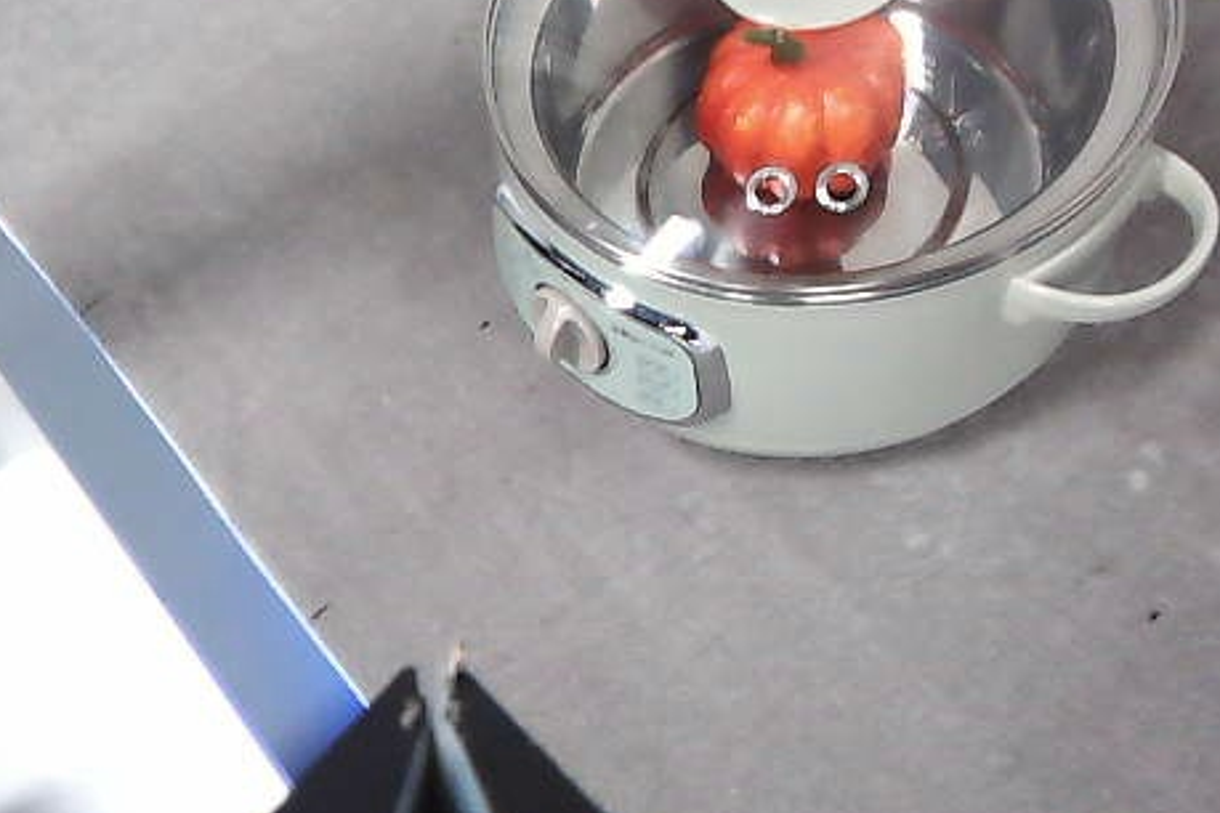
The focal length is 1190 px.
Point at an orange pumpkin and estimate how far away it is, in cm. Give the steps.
Location: (793, 99)
Edge pixels: (697, 107), (902, 107)
Size in pixels = 902 - 697 = 205 px
True size: about 7.7 cm
Distance from the camera = focal length * true size / size in pixels = 1190 * 7.7 / 205 = 44.7 cm
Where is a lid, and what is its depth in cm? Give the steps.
Location: (841, 57)
Edge pixels: (490, 66), (1173, 66)
Size in pixels = 1173 - 490 = 683 px
True size: about 23.4 cm
Distance from the camera = focal length * true size / size in pixels = 1190 * 23.4 / 683 = 40.8 cm
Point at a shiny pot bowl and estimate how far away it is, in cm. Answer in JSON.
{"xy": [918, 304], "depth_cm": 38.9}
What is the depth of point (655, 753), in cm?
47.3
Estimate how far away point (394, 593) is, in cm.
52.5
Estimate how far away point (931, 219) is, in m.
0.515
